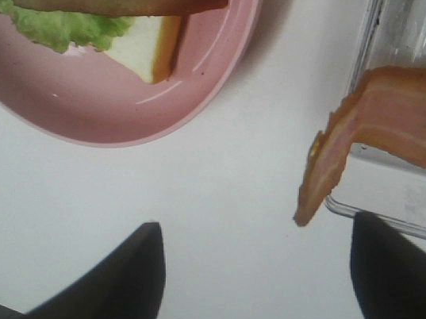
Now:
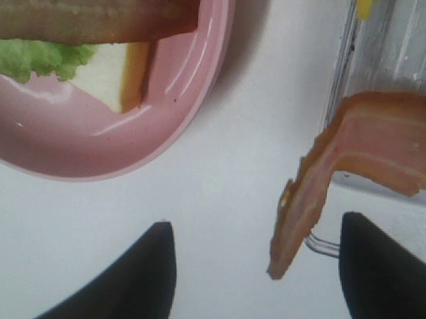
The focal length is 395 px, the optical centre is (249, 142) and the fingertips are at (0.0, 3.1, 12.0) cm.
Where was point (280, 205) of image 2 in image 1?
[310, 155]
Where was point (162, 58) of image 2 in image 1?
[192, 33]
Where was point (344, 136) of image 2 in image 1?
[365, 108]
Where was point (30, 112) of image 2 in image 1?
[65, 81]
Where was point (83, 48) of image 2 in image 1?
[121, 20]
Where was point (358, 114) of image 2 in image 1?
[378, 87]
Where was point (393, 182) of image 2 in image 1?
[409, 155]
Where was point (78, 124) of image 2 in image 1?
[109, 94]
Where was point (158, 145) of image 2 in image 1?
[183, 116]
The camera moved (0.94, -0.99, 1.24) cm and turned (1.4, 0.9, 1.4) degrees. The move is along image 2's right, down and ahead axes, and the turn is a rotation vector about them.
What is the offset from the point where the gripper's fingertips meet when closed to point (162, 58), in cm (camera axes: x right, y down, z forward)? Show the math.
In image 1: (192, 33)
Lens distortion: small
Without the rotation = (192, 33) rotated by (-1.4, -0.9, -1.4) degrees = (184, 45)
Disparity in x = 184 - 162 = 22 px
Pixels from centre = 184 - 249 = -65 px
Depth = (focal length · move right - pixels from centre · move ahead) / disparity = (395 · 0.94 - (-65) · 1.24) / 22 = (371.3 - (-80.6)) / 22 = 451.9 / 22 = 20.5 cm
Right of the camera = (x - centre x) · depth / focal length = (162 - 249) · 20.5 / 395 = -4.5 cm
Down from the camera = (y - centre y) · depth / focal length = (58 - 142) · 20.5 / 395 = -4.4 cm
From the fingertips = (right, down, depth) - fingertips = (-4.5, -4.4, 20.5) - (0.0, 3.1, 12.0) = (-4.5, -7.5, 8.5) cm
Between the fingers? no
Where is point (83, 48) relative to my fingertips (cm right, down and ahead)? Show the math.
In image 1: (121, 20)
Lens distortion: small
Without the rotation = (121, 20) rotated by (-1.4, -0.9, -1.4) degrees = (112, 33)
Disparity in x = 112 - 83 = 29 px
Pixels from centre = 112 - 249 = -137 px
Depth = (focal length · move right - pixels from centre · move ahead) / disparity = (395 · 0.94 - (-137) · 1.24) / 29 = (371.3 - (-169.88)) / 29 = 541.18 / 29 = 18.7 cm
Right of the camera = (x - centre x) · depth / focal length = (83 - 249) · 18.7 / 395 = -7.9 cm
Down from the camera = (y - centre y) · depth / focal length = (48 - 142) · 18.7 / 395 = -4.5 cm
From the fingertips = (right, down, depth) - fingertips = (-7.9, -4.5, 18.7) - (0.0, 3.1, 12.0) = (-7.9, -7.6, 6.7) cm
Between the fingers? no
